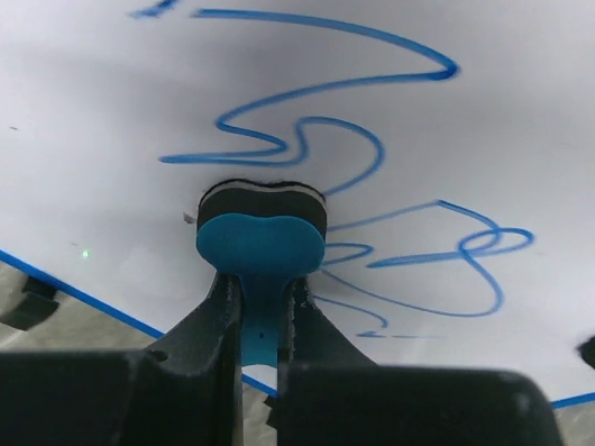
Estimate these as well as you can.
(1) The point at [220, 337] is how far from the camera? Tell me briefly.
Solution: The scene depth at the point at [220, 337] is 8.6 cm.
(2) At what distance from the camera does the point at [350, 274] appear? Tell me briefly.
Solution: The point at [350, 274] is at a depth of 15.7 cm.
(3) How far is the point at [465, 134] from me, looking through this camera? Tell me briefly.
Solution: The point at [465, 134] is at a depth of 12.2 cm.
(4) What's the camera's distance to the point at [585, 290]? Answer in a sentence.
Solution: Relative to the camera, the point at [585, 290] sits at a depth of 15.0 cm.
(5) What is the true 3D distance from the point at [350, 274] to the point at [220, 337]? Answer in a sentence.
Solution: The 3D distance between the point at [350, 274] and the point at [220, 337] comes to 7.9 cm.
